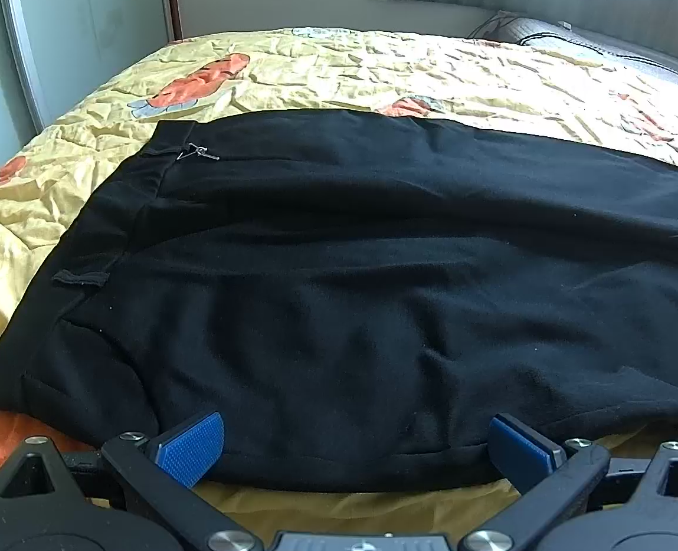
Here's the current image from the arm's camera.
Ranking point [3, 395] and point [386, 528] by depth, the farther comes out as point [3, 395].
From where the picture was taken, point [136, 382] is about 0.184 m away.
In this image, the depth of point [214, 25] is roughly 1.382 m.
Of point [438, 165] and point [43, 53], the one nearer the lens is point [438, 165].
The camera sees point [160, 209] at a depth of 0.270 m.
